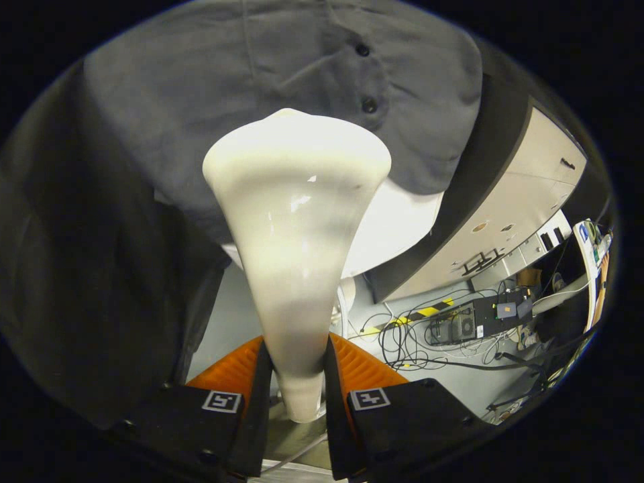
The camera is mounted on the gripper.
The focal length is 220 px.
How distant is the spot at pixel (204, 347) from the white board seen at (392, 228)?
The direct distance between the white board seen at (392, 228) and the spot at pixel (204, 347) works out to 48.6 inches.
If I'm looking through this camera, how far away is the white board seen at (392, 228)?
From where the picture was taken, the white board seen at (392, 228) is about 13.5 inches away.
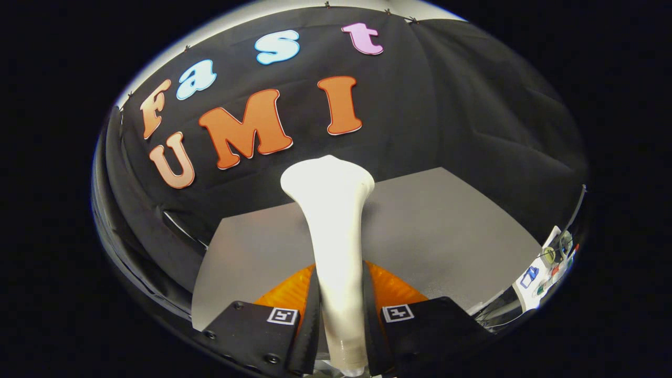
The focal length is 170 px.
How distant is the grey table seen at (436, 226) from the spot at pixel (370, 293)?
The direct distance between the spot at pixel (370, 293) and the grey table seen at (436, 226) works out to 8.1 inches.
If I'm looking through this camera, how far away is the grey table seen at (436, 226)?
From where the picture was taken, the grey table seen at (436, 226) is about 9.7 inches away.
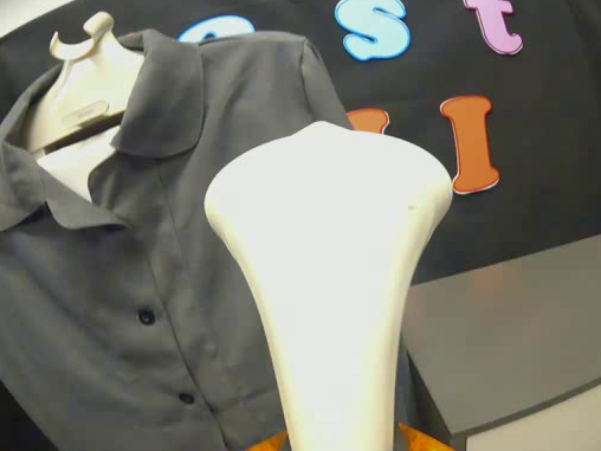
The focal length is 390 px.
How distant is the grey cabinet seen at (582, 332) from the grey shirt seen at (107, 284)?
The direct distance between the grey shirt seen at (107, 284) and the grey cabinet seen at (582, 332) works out to 23.1 inches.
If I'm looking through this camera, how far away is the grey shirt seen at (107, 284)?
From where the picture was taken, the grey shirt seen at (107, 284) is about 15.0 inches away.
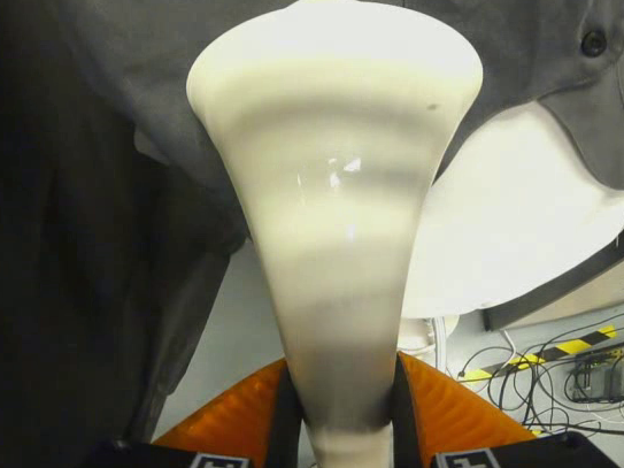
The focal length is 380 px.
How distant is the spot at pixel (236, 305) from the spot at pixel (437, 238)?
The direct distance between the spot at pixel (437, 238) and the spot at pixel (236, 305) works out to 39.7 inches.
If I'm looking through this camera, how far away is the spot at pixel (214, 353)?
From where the picture was taken, the spot at pixel (214, 353) is about 45.3 inches away.
